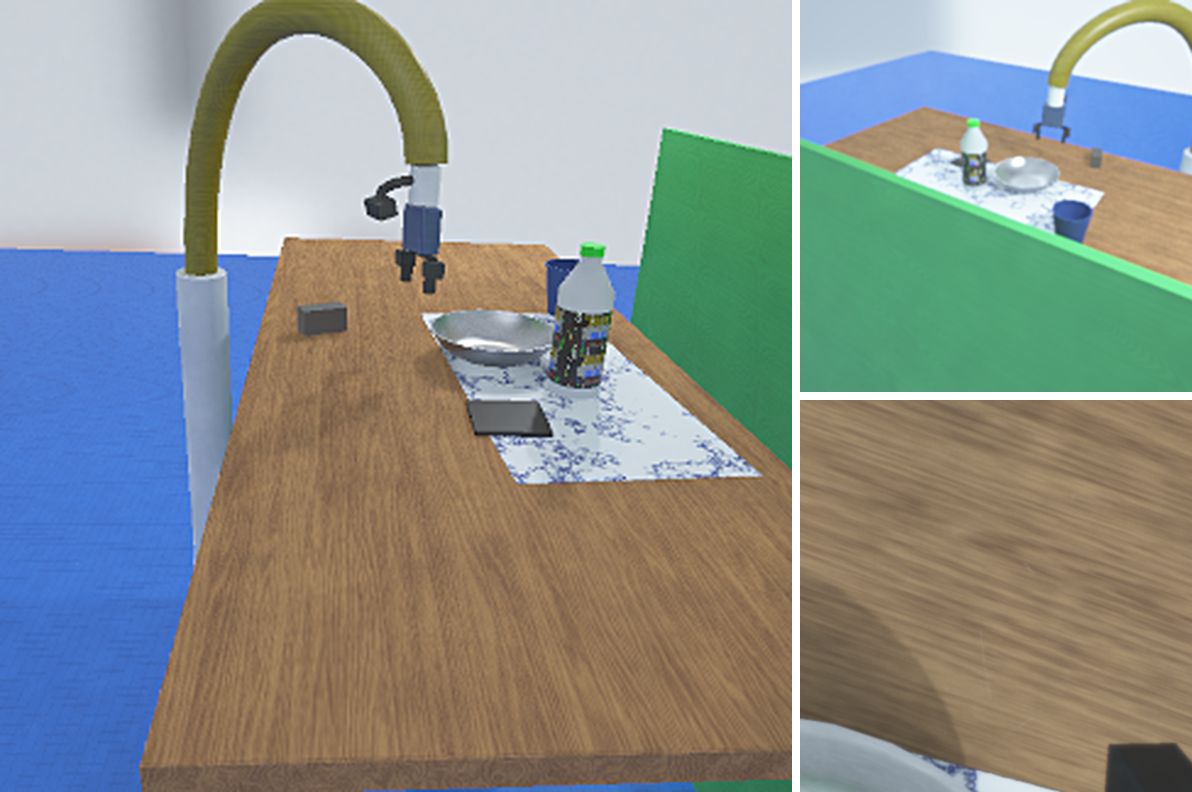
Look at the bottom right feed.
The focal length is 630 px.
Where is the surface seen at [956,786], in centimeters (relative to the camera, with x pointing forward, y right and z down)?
(16.7, -1.1, 5.1)

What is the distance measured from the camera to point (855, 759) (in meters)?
0.189

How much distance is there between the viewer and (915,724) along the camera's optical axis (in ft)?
0.684

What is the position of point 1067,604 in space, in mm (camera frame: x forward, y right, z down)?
(204, 22, 3)

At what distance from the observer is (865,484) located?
0.626 ft

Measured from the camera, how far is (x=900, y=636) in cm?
20.2

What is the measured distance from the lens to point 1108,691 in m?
0.211

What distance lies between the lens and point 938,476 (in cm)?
19.2

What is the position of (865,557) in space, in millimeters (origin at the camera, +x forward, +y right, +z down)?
(195, -41, -12)

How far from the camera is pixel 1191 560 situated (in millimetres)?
204

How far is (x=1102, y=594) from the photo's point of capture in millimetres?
204

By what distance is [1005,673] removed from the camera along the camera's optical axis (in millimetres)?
207
